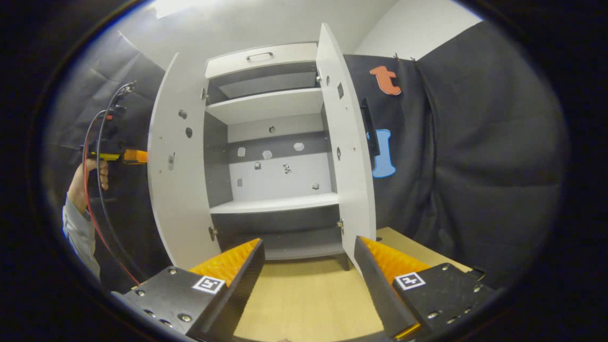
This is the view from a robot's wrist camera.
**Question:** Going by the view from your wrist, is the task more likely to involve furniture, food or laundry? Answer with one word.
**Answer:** Furniture

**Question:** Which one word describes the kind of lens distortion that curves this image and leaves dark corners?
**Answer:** Fisheye

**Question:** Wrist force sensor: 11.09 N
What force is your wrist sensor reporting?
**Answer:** 11.09 N

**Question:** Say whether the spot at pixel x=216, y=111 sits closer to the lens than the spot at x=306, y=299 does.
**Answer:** no

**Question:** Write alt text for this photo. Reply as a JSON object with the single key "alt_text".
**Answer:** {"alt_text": "Fisheye view past two gripper fingers towards a white cabinet with its doors open, with dark cloth hanging on either side."}

